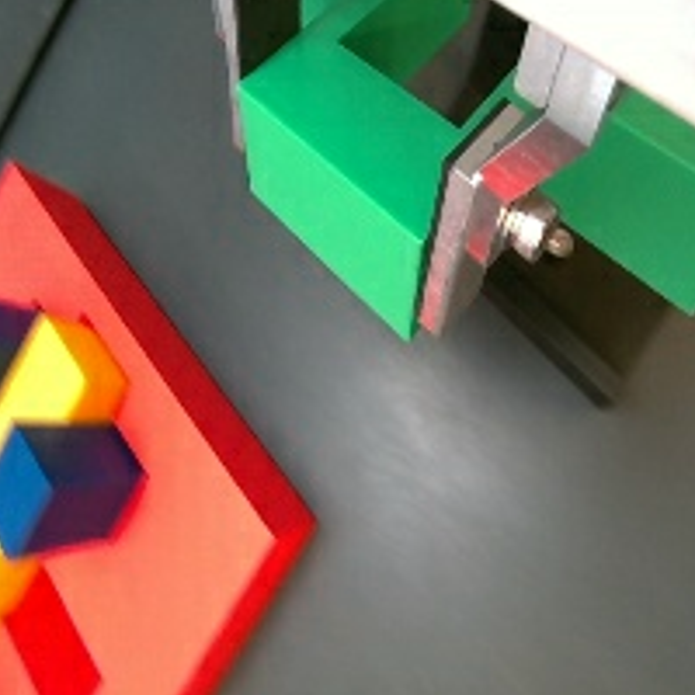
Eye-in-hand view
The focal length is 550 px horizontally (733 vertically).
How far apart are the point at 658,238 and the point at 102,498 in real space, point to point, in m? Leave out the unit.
0.222
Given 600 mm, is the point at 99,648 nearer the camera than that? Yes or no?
yes
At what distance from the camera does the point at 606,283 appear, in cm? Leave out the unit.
24.5
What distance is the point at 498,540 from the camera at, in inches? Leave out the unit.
10.1
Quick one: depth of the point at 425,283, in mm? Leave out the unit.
138
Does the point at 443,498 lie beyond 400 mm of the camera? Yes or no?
no
